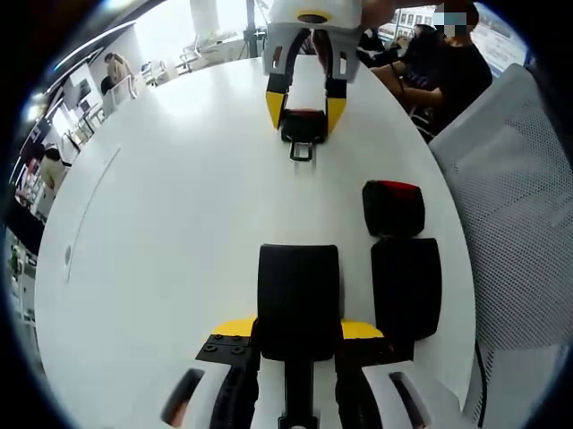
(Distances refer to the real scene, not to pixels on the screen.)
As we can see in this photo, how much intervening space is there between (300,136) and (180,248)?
0.164 m

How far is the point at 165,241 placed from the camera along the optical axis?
0.149 meters

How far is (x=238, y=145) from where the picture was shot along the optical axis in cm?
19.9

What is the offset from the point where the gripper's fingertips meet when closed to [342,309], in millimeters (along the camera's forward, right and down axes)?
(11, 31, 2)

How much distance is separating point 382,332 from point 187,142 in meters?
0.297

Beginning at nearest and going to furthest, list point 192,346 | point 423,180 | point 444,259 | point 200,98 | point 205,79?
point 192,346, point 444,259, point 423,180, point 200,98, point 205,79

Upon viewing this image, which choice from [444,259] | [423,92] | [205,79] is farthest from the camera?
[423,92]

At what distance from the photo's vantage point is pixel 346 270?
13.9 cm

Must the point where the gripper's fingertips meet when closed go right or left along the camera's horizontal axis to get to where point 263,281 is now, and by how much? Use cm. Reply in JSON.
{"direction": "left", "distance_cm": 2.1}

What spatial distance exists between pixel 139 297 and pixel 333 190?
0.700 ft

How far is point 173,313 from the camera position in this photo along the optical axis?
0.401 feet

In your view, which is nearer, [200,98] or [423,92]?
[200,98]

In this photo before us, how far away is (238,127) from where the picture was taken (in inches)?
8.48

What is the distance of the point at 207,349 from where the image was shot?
64mm

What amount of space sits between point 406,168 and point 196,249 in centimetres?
23.6

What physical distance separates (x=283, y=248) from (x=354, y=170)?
121 mm

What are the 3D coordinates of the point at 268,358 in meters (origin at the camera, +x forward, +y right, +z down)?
(0.090, -0.015, 0.076)

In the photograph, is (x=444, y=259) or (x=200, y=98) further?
(x=200, y=98)

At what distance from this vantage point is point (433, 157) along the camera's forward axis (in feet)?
0.648

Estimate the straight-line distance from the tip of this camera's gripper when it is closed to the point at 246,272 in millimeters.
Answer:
53

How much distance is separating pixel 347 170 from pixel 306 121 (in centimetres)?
7.1

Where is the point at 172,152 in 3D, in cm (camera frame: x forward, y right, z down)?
(20.3, -16.6, -10.2)

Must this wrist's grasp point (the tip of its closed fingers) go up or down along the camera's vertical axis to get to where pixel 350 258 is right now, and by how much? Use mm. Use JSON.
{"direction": "up", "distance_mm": 34}

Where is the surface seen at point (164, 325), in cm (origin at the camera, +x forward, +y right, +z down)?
(11.6, -11.1, 8.4)

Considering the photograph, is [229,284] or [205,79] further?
[205,79]

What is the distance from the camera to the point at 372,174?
7.05 inches

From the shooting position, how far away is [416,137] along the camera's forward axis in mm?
214
